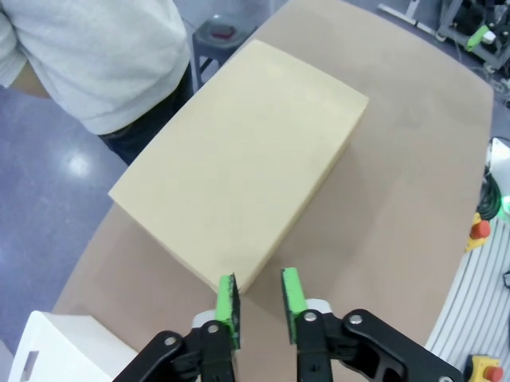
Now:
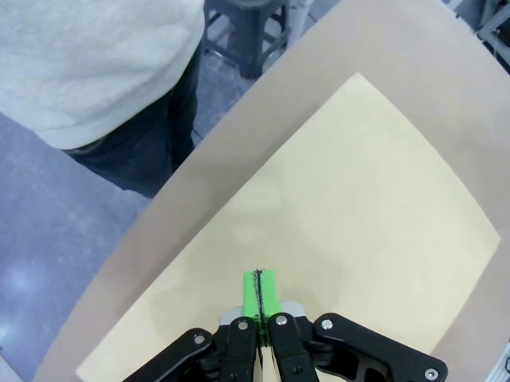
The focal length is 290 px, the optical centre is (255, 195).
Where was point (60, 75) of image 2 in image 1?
[109, 74]
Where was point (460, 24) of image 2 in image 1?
[362, 11]
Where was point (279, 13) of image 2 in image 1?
hidden
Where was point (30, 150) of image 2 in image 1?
[60, 191]
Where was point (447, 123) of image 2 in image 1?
[350, 71]
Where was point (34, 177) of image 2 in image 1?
[65, 213]
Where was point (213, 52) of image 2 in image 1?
hidden
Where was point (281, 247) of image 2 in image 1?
[219, 108]
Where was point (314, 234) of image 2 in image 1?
[235, 102]
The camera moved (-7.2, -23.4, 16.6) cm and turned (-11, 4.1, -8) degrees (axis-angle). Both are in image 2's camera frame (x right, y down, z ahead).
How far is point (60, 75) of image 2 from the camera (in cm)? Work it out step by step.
In image 1: (109, 74)
Lens distortion: too large to triangulate
Estimated depth ≈ 23.5 cm
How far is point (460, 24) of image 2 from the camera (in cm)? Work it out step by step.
In image 1: (362, 11)
Lens distortion: too large to triangulate
Estimated depth ≈ 37.5 cm
